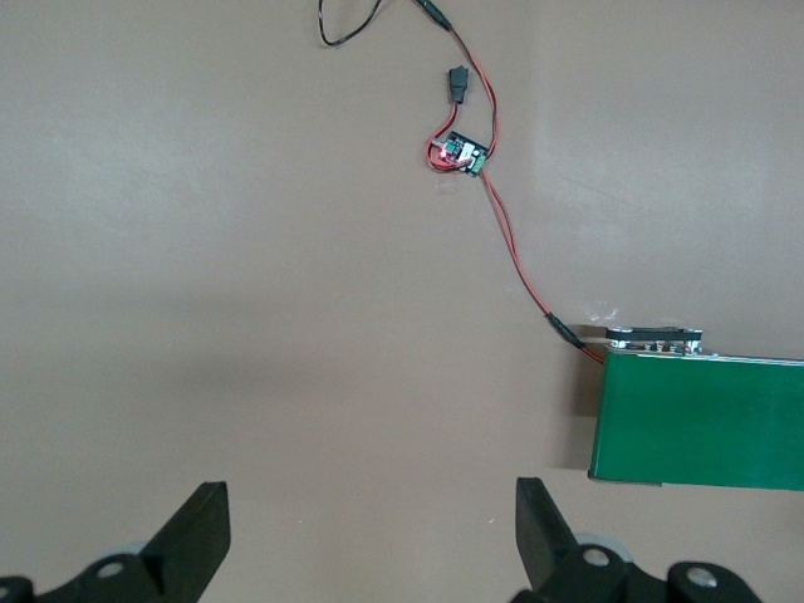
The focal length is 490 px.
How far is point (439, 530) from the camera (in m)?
0.64
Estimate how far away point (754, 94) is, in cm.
55.8
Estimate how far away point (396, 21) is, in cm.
54.4
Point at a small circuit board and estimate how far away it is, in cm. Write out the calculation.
Position in the image: (459, 150)
Edges: (438, 140), (482, 164)
Size in pixels = sqrt((482 - 438)^2 + (164 - 140)^2) = 50 px
Actual size ≈ 5.8 cm
Depth = focal length * actual size / size in pixels = 490 * 5.8 / 50 = 56.8 cm
